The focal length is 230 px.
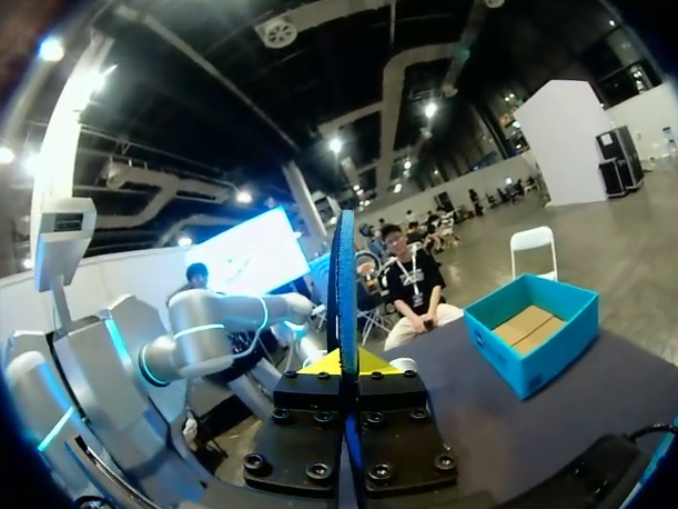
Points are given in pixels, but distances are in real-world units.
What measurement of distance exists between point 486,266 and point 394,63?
5.106 metres

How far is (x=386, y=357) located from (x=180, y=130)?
536.6 cm

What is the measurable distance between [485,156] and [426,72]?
3.193m

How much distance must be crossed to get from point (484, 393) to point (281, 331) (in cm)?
65.0

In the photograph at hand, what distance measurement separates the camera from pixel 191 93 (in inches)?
119.94

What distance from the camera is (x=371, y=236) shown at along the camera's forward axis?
362.3 cm

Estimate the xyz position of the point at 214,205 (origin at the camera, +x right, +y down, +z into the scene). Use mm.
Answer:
(-3410, -1369, 5667)

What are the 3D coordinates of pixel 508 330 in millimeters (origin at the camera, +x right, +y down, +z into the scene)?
(580, 257, 615)

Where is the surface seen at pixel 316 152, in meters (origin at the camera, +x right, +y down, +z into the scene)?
(-0.667, -2.949, 6.329)

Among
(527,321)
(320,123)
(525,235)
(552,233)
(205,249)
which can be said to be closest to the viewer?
(527,321)

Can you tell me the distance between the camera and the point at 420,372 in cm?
69.5

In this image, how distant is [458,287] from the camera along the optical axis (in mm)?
3256

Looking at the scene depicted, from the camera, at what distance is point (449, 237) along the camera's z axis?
228.77 inches

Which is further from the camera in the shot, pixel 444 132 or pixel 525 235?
pixel 444 132

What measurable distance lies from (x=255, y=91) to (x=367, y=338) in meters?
5.224

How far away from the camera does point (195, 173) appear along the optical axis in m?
4.753

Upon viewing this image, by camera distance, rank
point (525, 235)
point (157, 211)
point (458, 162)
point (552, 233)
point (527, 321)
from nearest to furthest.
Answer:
point (527, 321) < point (552, 233) < point (525, 235) < point (157, 211) < point (458, 162)

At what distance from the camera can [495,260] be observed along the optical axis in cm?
341.5

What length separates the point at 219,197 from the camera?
18.531ft

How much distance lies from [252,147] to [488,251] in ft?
19.574

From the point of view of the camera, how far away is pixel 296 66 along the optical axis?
12.202 feet

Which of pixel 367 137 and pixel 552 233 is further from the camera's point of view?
pixel 367 137

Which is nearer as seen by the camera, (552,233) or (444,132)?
(552,233)
